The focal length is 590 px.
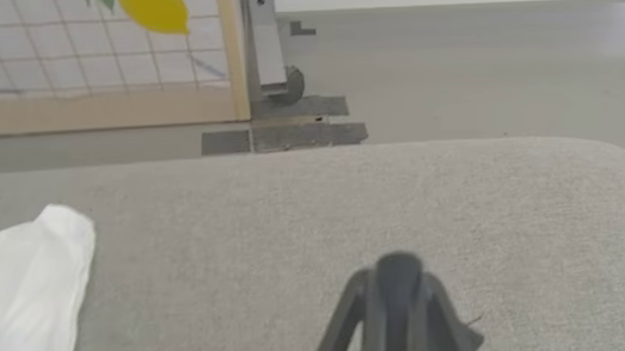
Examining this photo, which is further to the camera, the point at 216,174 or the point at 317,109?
the point at 317,109

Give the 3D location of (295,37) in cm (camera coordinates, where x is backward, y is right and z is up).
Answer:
(-94.4, -2.4, 21.2)

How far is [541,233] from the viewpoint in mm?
325

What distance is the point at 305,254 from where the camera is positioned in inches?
12.29

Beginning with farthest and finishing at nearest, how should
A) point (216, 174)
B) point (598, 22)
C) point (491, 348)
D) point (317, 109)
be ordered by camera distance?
point (598, 22), point (317, 109), point (216, 174), point (491, 348)

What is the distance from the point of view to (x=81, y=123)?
2.825 ft

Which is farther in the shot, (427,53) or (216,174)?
(427,53)

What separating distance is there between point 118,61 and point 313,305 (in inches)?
23.46

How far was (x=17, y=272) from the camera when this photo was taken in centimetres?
29.9

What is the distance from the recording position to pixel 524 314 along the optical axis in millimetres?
286

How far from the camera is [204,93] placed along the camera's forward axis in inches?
32.83

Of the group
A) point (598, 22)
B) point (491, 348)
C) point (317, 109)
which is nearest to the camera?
point (491, 348)

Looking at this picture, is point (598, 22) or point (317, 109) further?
point (598, 22)

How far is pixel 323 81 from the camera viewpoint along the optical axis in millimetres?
934

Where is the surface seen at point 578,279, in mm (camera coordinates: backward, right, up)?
(-303, 144, -56)

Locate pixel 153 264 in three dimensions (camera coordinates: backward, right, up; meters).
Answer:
(-0.308, -0.081, -0.046)

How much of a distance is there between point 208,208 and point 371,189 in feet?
0.31

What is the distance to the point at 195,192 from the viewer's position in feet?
1.14

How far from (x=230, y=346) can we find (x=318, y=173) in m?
0.13

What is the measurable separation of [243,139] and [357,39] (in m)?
0.28

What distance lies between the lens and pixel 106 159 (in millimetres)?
831

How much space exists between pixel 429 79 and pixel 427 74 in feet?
0.04

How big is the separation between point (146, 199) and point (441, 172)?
0.579ft
